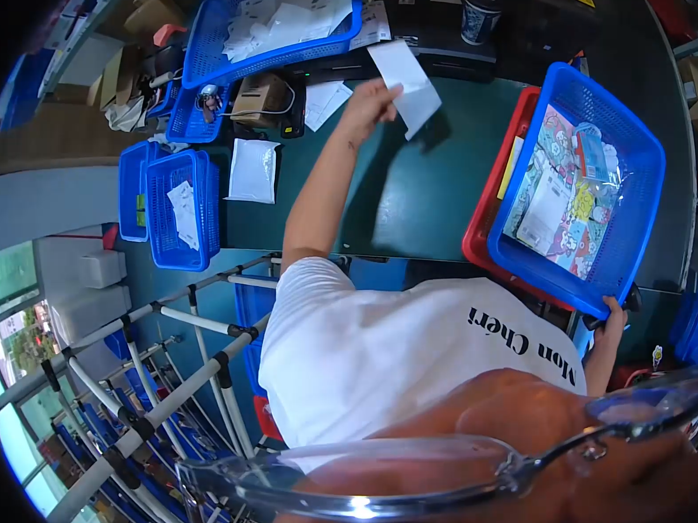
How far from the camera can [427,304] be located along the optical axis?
262mm

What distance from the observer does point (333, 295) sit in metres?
0.265

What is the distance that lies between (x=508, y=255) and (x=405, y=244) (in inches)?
11.77

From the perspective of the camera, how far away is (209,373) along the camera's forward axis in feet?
1.526

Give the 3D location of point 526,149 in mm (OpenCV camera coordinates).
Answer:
(294, -196, 364)

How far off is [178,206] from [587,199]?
45.37 inches

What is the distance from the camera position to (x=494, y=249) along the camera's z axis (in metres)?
0.402

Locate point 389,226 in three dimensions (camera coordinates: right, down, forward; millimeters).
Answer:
(103, -91, 690)

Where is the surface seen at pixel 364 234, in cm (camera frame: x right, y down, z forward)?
(4.0, -6.9, 70.8)

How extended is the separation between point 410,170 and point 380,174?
2.98 inches

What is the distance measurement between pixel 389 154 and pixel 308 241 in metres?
0.357

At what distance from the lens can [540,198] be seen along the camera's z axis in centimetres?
42.0

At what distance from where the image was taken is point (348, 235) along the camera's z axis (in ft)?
2.337

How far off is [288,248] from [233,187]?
45.9 centimetres

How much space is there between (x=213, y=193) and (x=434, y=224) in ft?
2.133

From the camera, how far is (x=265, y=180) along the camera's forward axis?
27.96 inches

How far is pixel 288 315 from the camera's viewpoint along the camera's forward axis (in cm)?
24.4

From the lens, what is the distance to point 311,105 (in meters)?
0.667
